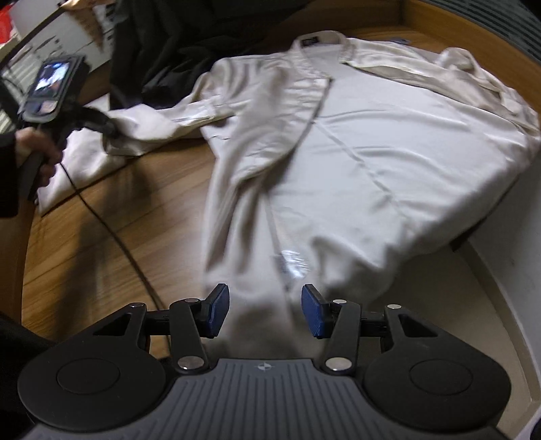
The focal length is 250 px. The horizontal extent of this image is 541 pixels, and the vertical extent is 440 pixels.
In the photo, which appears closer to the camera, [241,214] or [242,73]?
[241,214]

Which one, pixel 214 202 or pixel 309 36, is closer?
pixel 214 202

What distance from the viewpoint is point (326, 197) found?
285mm

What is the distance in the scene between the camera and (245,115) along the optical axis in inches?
14.08

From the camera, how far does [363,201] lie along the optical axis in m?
0.269

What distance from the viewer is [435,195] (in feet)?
0.817

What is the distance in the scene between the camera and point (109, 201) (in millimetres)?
343

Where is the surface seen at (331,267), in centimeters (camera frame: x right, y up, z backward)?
(6.1, -3.4, -22.3)

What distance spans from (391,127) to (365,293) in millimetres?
256

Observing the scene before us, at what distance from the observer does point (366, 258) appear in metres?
0.223

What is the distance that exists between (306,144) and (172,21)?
1.286ft

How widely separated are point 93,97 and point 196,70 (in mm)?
266

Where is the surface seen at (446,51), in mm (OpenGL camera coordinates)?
(462, 450, -389)

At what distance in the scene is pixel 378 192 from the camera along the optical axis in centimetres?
27.2

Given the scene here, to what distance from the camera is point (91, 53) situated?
0.367 m

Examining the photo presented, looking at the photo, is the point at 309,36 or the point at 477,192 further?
the point at 309,36

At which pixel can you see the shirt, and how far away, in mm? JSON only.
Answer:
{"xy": [372, 169], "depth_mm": 293}

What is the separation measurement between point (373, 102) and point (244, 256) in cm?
33.9
